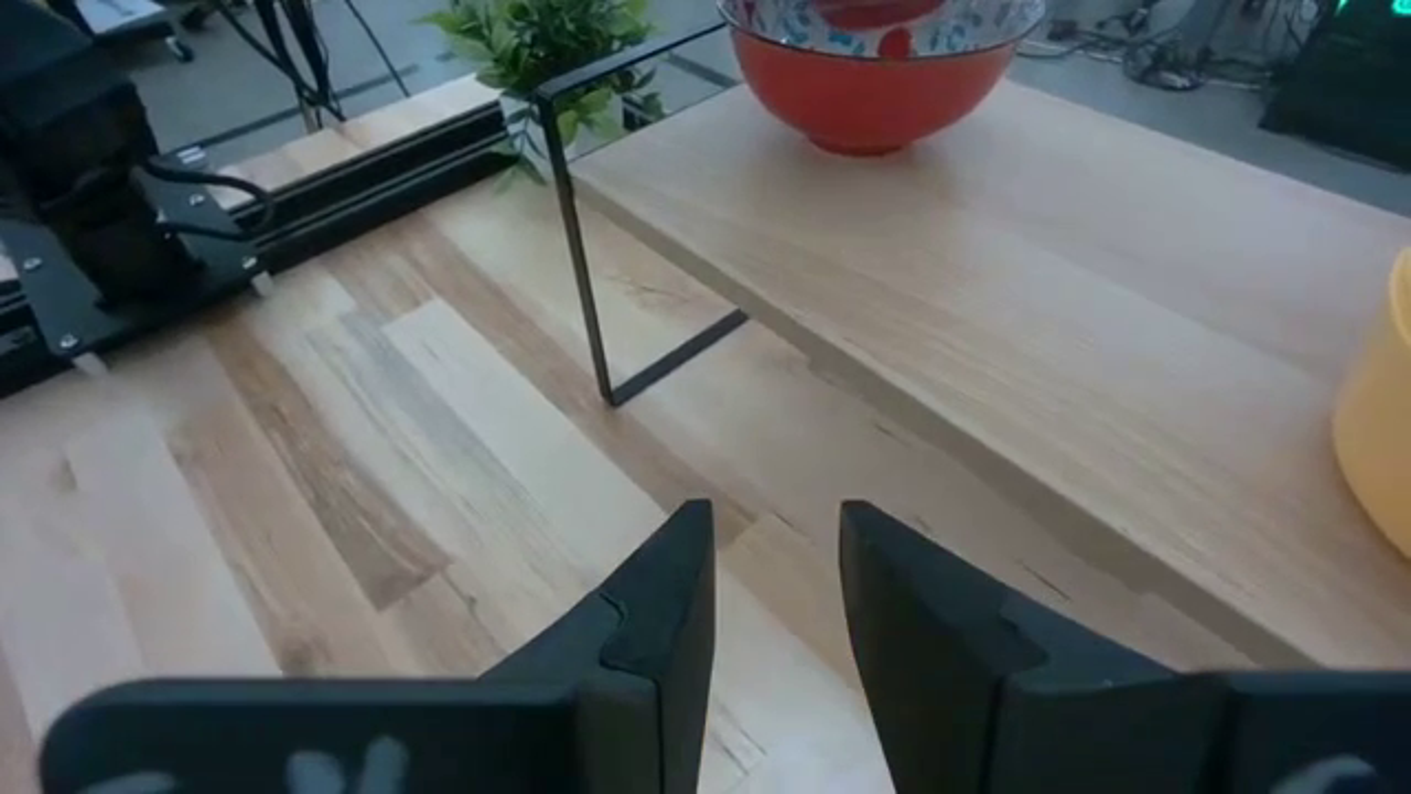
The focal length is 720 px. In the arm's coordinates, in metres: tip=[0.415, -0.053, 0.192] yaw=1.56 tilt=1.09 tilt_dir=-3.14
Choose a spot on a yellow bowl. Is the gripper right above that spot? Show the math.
Yellow bowl: at (1374, 400)
Spot straight below the gripper: below the image
Error right in the image ≈ 0.143 m
Error up in the image ≈ 0.053 m
Image right, in the arm's axes = (cos(yaw), sin(yaw)) = (cos(1.56), sin(1.56)) = (0.011, 1.000)
Image up, in the arm's axes = (-sin(yaw), cos(yaw)) = (-1.000, 0.011)
Move = error right × image right + error up × image up = 0.143 × (0.011, 1.000) + 0.053 × (-1.000, 0.011) = (-0.051, 0.144) m
Target = tip + move = (0.415, -0.053) + (-0.051, 0.144) = (0.364, 0.091) m
Length of the move = √((-0.051)² + 0.144²) = 0.153 m
Lined up (within 0.02 m)? 0.153 ≥ 0.02, so no
